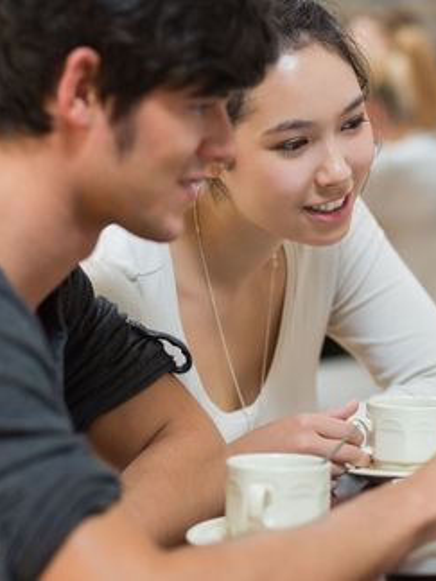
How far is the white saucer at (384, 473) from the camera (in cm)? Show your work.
Opposite edges: (346, 471), (412, 473)
Real span: about 5.7 cm
Apparent span = sqrt((412 - 346)^2 + (473 - 471)^2) = 66 px
Focal length: about 2860 px
Depth = focal length * real span / apparent span = 2860 * 5.7 / 66 = 247.0 cm
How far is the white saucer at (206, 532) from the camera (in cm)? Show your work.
Opposite edges: (185, 537), (226, 528)
Real span: about 3.5 cm
Apparent span = sqrt((226 - 185)^2 + (537 - 528)^2) = 42 px
Depth = focal length * real span / apparent span = 2860 * 3.5 / 42 = 238.3 cm
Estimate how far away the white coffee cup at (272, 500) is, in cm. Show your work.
Opposite edges: (226, 494), (331, 494)
Real span: about 8.4 cm
Apparent span = 331 - 226 = 105 px
Depth = focal length * real span / apparent span = 2860 * 8.4 / 105 = 228.8 cm
